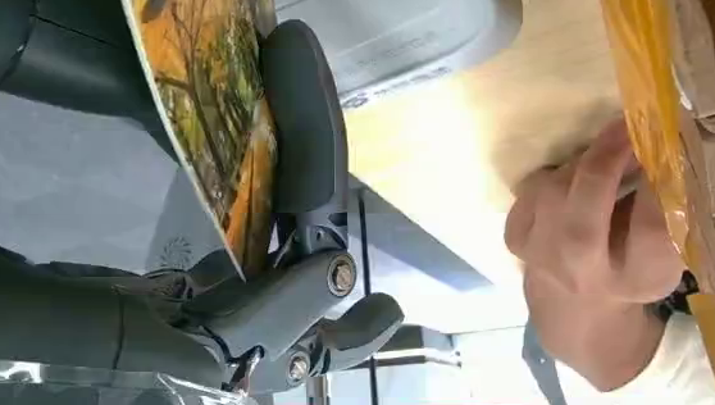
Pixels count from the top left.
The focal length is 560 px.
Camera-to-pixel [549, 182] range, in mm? ~315 mm.
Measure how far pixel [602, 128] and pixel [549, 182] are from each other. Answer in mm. ~44 mm.
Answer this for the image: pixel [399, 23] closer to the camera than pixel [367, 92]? Yes.
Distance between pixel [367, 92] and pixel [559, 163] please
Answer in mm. ~177 mm.
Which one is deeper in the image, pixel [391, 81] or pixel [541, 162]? Pixel [541, 162].
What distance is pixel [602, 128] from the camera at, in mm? ~281 mm.
